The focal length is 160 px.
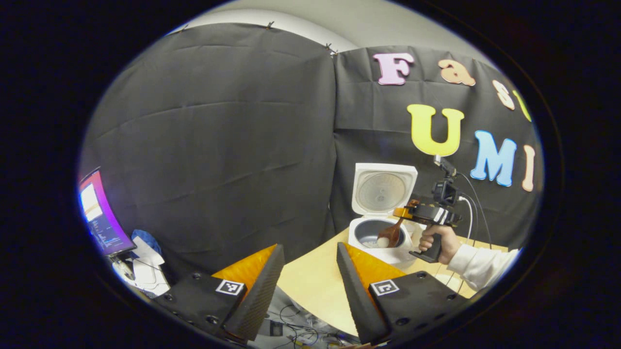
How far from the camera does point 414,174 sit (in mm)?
528

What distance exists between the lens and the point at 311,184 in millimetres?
1097

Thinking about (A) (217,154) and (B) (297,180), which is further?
(B) (297,180)

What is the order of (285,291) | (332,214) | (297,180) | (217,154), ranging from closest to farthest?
(285,291) < (217,154) < (297,180) < (332,214)

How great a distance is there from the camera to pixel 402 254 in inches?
15.72

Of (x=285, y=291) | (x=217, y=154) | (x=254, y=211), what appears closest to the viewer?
(x=285, y=291)

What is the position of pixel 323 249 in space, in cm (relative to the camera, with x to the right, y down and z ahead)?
(6.0, 39.7, 66.3)

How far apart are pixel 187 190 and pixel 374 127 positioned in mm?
1216

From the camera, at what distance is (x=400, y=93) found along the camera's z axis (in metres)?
0.792

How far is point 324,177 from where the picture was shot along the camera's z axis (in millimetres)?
1168

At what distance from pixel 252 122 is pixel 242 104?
5.02 inches

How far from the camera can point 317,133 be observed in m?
1.059

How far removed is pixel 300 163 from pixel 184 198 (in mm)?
728

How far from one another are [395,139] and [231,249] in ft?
4.256

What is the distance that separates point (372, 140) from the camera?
1.019 m

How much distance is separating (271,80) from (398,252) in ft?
3.738

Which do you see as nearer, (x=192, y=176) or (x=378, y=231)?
(x=192, y=176)

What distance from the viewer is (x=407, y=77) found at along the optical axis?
2.311 ft

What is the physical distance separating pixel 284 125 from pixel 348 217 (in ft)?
3.208

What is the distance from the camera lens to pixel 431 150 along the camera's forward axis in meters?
0.731

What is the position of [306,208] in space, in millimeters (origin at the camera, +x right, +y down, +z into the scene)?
(-32, 264, 1104)

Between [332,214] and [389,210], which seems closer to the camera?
[389,210]

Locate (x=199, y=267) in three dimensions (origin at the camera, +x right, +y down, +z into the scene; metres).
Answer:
(-0.668, 0.613, 0.578)
